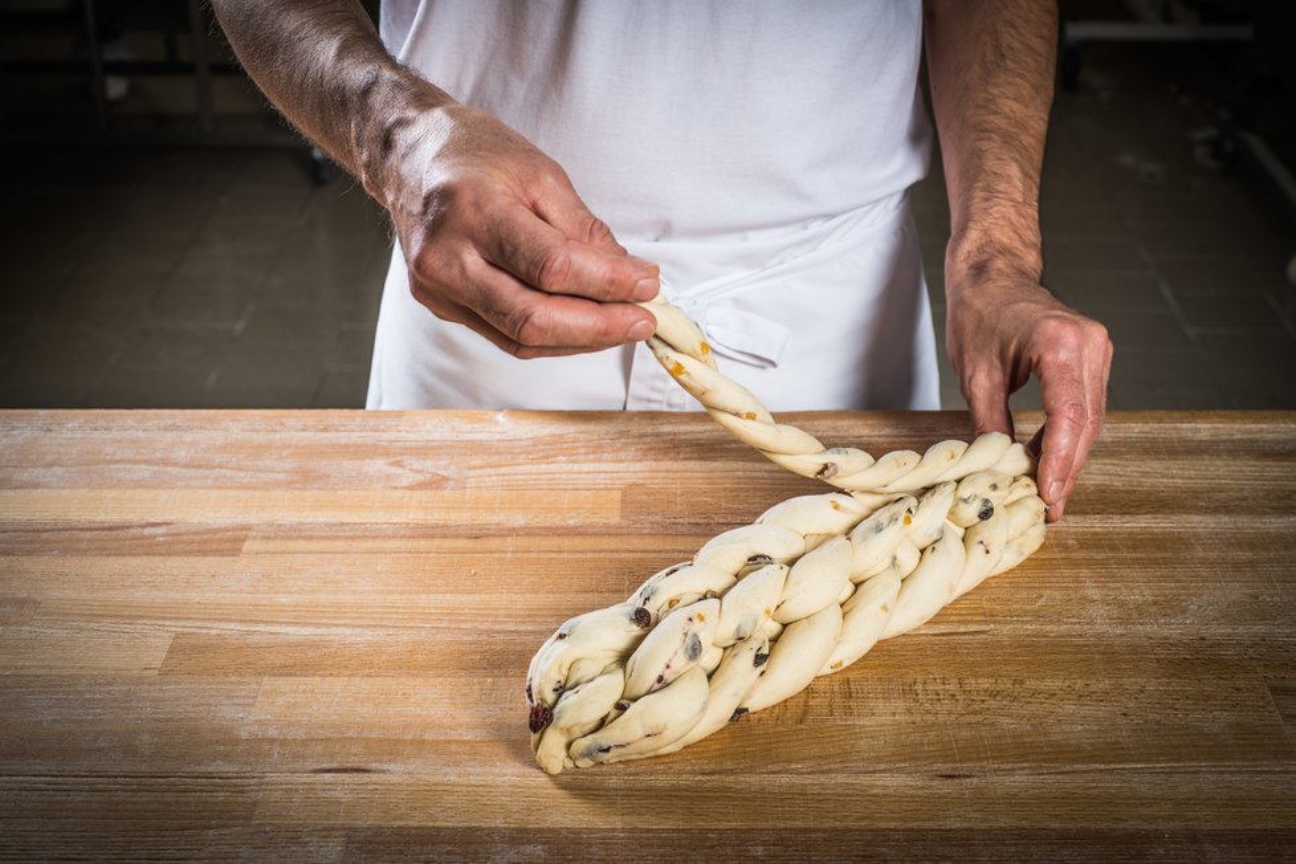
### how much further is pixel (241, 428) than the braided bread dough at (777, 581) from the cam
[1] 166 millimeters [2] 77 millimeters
[1] 166 millimeters

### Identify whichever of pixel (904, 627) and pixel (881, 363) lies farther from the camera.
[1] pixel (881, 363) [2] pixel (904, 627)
[1] pixel (881, 363)

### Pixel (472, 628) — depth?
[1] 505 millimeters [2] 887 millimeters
[2] 887 millimeters

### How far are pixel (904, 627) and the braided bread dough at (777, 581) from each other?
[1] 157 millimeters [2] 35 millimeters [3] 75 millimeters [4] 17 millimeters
[3] 75 millimeters

